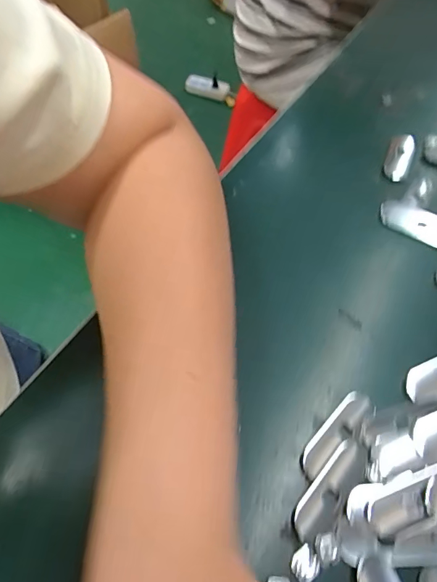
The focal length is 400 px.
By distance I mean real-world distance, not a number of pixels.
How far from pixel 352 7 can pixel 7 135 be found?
0.703 metres

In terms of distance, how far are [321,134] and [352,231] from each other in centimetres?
9.8

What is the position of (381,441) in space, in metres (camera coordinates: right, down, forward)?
(0.087, 0.081, 0.217)

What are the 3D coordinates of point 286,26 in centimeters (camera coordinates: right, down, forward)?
(11.6, -45.1, 69.1)

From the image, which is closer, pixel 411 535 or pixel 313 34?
pixel 411 535

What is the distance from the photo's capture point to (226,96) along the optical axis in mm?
1458

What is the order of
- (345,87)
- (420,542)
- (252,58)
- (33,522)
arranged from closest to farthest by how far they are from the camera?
(420,542)
(33,522)
(345,87)
(252,58)

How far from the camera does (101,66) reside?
188 mm

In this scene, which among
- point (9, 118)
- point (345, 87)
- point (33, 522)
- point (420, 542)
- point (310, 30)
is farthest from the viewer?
point (310, 30)

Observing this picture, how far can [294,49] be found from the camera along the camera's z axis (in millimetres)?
699

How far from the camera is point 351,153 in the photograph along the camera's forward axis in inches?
12.78

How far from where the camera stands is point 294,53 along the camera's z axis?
702mm

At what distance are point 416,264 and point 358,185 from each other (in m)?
0.075

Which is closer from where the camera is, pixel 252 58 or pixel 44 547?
pixel 44 547

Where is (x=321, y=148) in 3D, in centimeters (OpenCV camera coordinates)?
(8.6, -11.8, 33.6)

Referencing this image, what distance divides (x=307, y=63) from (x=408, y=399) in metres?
0.651

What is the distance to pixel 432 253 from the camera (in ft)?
0.915

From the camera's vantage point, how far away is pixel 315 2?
2.110ft

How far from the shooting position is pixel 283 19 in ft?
2.246

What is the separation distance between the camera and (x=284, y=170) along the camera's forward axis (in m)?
0.324

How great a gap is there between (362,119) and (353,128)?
0.012m

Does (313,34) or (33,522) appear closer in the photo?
(33,522)

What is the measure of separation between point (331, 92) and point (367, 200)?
0.442 feet
